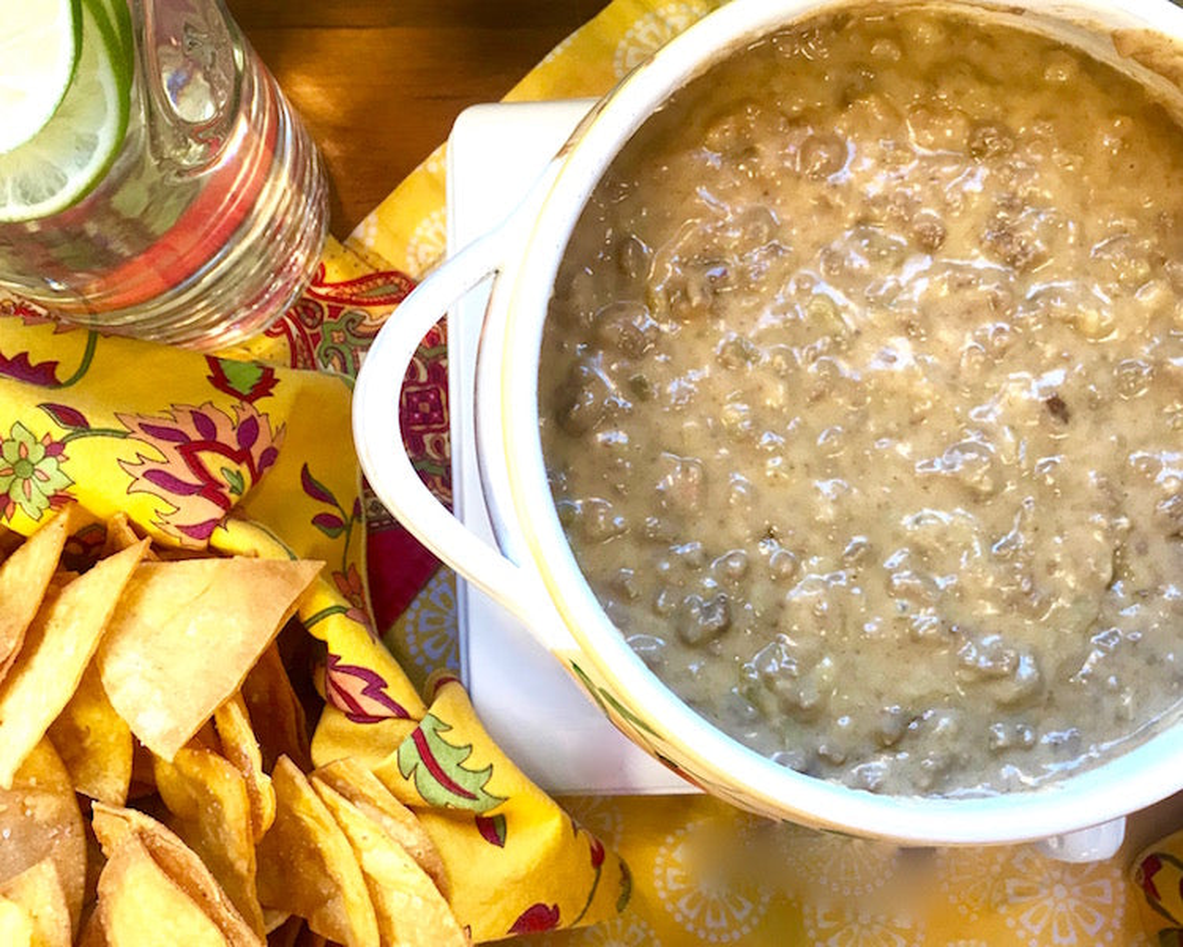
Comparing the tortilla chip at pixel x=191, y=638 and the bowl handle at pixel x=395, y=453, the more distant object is the tortilla chip.
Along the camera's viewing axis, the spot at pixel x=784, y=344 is 47 cm out.
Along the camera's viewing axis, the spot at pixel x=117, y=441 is 56 cm out.
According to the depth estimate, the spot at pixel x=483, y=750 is 57 cm from the camera.
